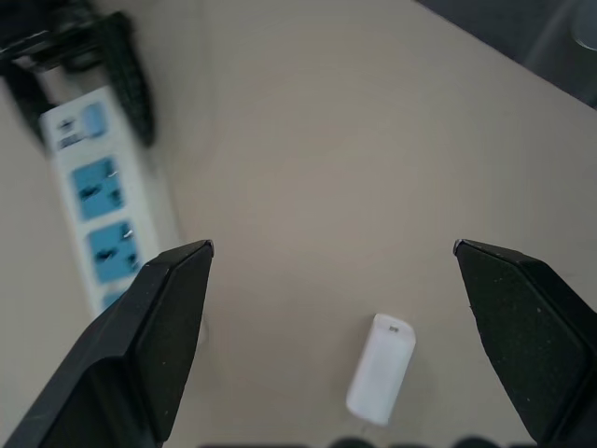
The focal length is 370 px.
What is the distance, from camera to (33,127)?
0.25m

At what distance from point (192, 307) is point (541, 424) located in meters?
0.07

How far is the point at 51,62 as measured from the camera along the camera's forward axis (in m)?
0.24

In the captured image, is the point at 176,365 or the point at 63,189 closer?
the point at 176,365

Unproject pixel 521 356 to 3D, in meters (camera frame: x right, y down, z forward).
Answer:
(0.046, 0.027, 0.074)

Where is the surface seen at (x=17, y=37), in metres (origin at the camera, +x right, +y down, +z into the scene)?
(-0.160, -0.106, 0.209)

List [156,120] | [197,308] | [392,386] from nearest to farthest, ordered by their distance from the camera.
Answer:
[197,308]
[392,386]
[156,120]

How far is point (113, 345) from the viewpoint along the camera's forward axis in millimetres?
59

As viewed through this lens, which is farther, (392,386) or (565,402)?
(392,386)

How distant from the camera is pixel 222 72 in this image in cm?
23.8

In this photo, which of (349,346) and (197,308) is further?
(349,346)

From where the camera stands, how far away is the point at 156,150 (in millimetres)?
252

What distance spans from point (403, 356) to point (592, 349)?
0.14 meters

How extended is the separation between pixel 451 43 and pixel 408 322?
16.0 centimetres

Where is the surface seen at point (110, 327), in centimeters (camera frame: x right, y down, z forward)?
(-3.2, 1.8, 6.3)

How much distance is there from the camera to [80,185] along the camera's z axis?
0.782ft

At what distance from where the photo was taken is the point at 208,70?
0.24 m

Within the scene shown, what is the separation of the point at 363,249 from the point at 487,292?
133 mm

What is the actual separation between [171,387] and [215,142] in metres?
0.19

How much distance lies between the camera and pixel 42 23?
20.6cm

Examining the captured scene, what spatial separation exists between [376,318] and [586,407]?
14.6 cm

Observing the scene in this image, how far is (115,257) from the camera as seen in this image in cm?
23.3

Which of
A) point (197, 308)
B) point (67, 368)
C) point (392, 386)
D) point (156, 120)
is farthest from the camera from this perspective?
point (156, 120)
